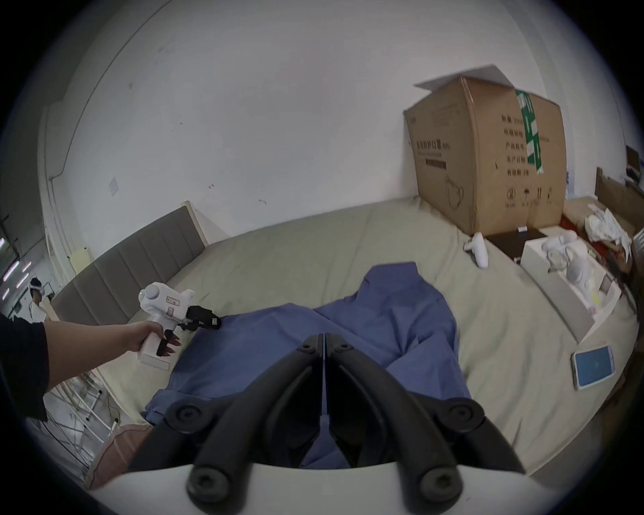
1. I need to know: is the point at column 223, row 258 over 30 inches from the camera?
yep
2. Which of these two is further from the camera: the point at column 285, row 93, the point at column 243, row 155?
In terms of distance to the camera, between the point at column 285, row 93 and the point at column 243, row 155 the larger belongs to the point at column 243, row 155.
3. Depth to the point at column 313, row 87, please.
Relative to the camera, the point at column 313, row 87 sits at a depth of 30.5 inches.
4. The point at column 243, row 309 or the point at column 244, row 419, farther from camera?
Between the point at column 243, row 309 and the point at column 244, row 419, the more distant from the lens is the point at column 243, row 309.
